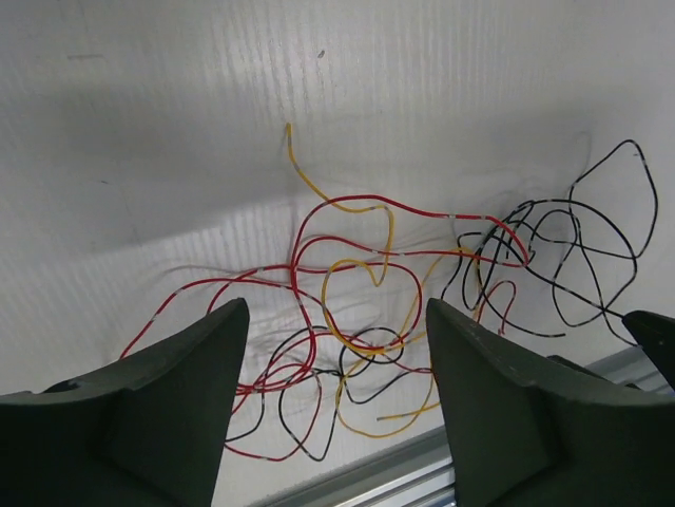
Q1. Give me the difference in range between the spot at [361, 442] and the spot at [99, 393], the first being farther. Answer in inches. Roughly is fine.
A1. 8

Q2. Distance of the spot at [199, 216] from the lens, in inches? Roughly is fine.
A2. 7

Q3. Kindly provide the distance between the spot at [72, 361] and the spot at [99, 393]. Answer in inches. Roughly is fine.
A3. 6

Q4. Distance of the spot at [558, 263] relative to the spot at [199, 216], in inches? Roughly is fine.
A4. 9

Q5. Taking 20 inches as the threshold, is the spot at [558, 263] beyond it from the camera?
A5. No.

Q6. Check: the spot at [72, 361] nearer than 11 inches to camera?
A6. Yes.

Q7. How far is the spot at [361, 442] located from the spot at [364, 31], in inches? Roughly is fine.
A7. 9

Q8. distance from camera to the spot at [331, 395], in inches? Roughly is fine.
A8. 10

